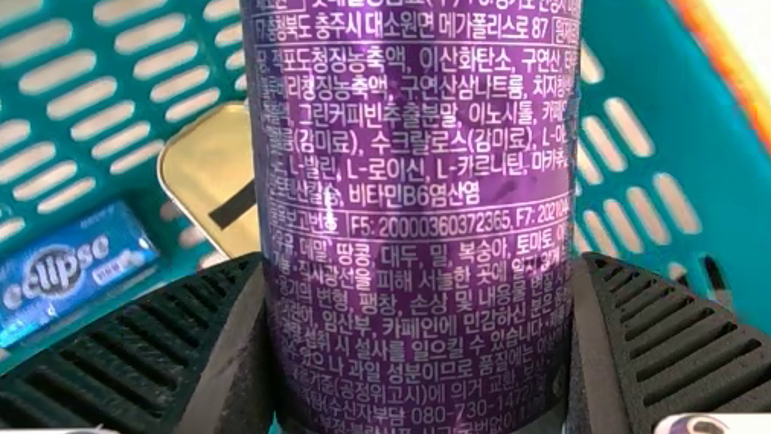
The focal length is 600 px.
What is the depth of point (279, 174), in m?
0.09
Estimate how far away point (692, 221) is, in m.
0.22
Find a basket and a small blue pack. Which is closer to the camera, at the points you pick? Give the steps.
Basket: at (110, 29), depth ≈ 20.5 cm
Small blue pack: at (49, 279), depth ≈ 27.1 cm
Depths: 20.5 < 27.1
Closer: basket
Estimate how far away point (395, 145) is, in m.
0.08
